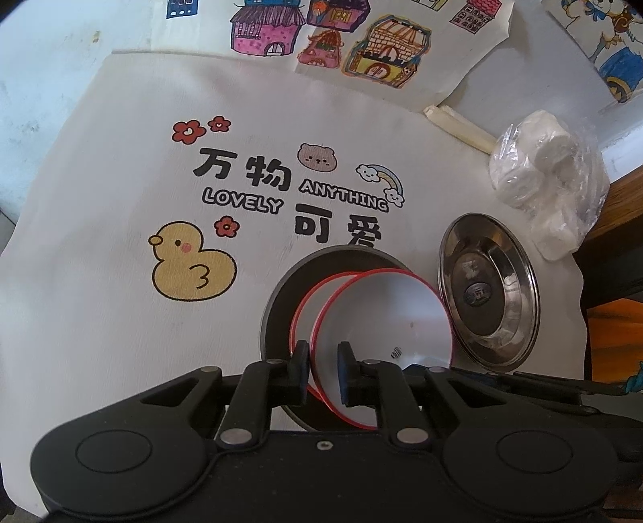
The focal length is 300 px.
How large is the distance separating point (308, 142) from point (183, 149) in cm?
12.1

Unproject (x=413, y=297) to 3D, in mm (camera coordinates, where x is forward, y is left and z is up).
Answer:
(170, -52, -12)

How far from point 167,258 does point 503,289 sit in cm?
34.2

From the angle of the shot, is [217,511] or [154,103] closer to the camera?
[217,511]

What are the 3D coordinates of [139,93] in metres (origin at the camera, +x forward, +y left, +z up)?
(0.226, 0.194, 0.191)

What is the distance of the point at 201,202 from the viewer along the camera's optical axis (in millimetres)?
224

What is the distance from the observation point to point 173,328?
7.57 inches

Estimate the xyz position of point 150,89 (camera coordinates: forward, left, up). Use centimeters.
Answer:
(23.2, 18.3, 19.7)

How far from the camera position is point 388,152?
312mm

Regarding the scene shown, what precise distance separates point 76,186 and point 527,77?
52.8 centimetres

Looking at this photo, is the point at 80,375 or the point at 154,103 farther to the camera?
the point at 154,103

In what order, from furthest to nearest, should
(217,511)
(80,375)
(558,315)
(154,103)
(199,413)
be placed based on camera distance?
(558,315)
(154,103)
(80,375)
(199,413)
(217,511)

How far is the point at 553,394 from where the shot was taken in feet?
0.439

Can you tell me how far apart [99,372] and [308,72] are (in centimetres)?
37.8

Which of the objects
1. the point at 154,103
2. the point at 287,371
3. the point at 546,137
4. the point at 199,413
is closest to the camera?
the point at 199,413

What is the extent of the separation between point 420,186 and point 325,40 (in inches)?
7.98

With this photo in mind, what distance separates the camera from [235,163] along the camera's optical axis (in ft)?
0.801

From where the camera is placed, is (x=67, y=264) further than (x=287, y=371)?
Yes

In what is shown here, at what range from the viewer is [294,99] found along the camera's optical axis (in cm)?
29.0

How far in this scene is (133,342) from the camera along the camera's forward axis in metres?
0.179

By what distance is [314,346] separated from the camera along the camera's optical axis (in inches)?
5.58

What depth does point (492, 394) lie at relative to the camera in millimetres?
74

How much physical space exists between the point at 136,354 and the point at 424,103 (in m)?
0.426
